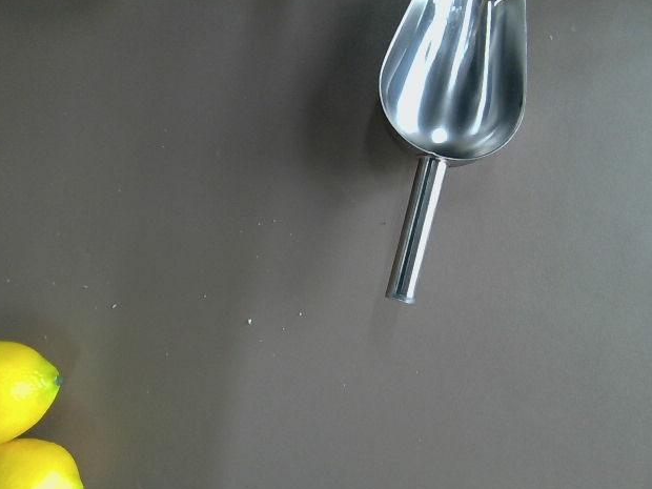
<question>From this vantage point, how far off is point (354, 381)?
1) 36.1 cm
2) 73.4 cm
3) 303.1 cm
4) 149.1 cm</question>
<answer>1</answer>
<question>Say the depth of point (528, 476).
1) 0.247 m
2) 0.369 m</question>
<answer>2</answer>
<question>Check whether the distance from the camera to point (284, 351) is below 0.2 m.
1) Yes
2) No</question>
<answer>2</answer>
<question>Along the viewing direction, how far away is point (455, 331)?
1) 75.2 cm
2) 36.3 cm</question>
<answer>2</answer>
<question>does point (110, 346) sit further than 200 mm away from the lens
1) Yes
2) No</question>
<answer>1</answer>
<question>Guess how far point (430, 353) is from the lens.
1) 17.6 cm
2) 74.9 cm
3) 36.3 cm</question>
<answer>3</answer>
